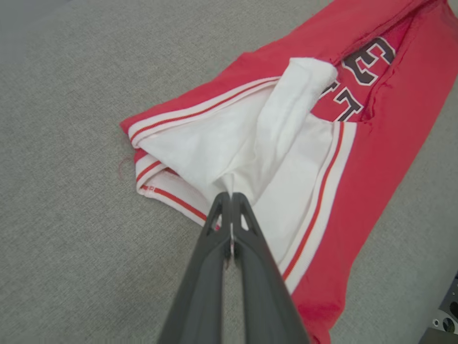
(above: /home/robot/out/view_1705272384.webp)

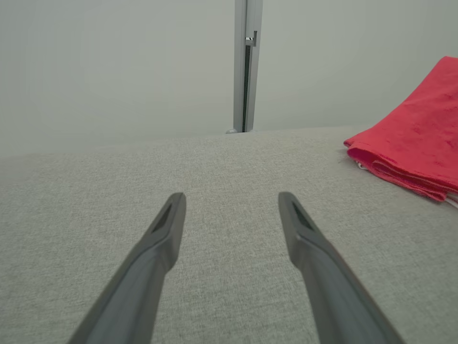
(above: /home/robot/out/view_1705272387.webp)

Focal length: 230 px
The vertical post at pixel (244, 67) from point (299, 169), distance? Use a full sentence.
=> The vertical post at pixel (244, 67) and point (299, 169) are 46.4 centimetres apart.
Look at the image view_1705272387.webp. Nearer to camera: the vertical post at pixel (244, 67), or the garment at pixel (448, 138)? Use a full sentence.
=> Out of the vertical post at pixel (244, 67) and the garment at pixel (448, 138), closest to the camera is the garment.
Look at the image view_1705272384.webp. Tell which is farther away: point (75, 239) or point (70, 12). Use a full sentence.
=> For point (75, 239) versus point (70, 12), the deeper object is point (70, 12).
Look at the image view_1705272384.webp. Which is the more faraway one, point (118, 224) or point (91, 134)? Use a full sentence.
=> Between point (118, 224) and point (91, 134), the object deeper in the scene is point (91, 134).
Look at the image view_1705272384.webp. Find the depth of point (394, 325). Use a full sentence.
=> Relative to the camera, point (394, 325) sits at a depth of 18.5 centimetres.
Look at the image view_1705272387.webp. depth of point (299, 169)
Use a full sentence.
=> The camera sees point (299, 169) at a depth of 28.5 centimetres.
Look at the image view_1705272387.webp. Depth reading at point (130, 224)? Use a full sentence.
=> The z-distance from the camera to point (130, 224) is 21.1 centimetres.
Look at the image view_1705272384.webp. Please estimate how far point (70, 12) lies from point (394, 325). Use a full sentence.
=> Measured in 3D, the distance from point (70, 12) to point (394, 325) is 45.8 centimetres.
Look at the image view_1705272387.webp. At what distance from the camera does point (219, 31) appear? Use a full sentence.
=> The camera depth at point (219, 31) is 58.9 centimetres.
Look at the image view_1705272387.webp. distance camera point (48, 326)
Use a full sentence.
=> Measured from the camera, point (48, 326) is 13.9 centimetres away.
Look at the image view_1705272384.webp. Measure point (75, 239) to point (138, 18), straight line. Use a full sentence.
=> The 3D distance between point (75, 239) and point (138, 18) comes to 23.9 centimetres.
